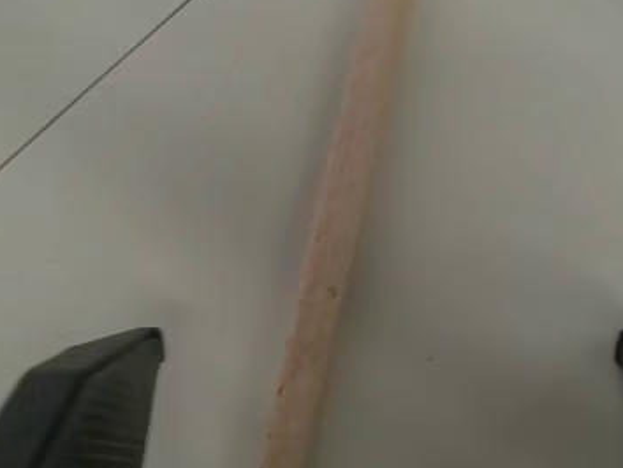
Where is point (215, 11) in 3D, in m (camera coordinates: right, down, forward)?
(-0.018, -0.043, 0.140)

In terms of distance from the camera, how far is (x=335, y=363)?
0.105m

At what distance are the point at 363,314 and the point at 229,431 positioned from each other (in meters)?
0.027

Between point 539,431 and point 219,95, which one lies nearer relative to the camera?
point 539,431

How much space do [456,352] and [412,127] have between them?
39 mm

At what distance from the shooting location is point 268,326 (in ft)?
0.355

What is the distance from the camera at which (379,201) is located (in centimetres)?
11.4

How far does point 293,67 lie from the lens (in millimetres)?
129

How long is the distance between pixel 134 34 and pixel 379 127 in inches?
2.22

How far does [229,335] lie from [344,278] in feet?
0.066

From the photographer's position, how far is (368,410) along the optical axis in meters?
0.101

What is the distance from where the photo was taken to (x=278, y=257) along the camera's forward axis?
0.372 ft

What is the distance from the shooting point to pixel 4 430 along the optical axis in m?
0.064

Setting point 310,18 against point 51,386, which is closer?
point 51,386

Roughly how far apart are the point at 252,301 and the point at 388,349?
0.90 inches

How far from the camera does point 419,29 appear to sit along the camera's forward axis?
0.412 ft

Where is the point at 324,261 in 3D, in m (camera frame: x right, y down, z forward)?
(0.002, 0.005, 0.112)

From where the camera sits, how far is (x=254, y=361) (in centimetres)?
10.6

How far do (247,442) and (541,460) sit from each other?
0.042 metres

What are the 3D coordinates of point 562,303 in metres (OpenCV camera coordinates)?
(0.037, 0.010, 0.103)
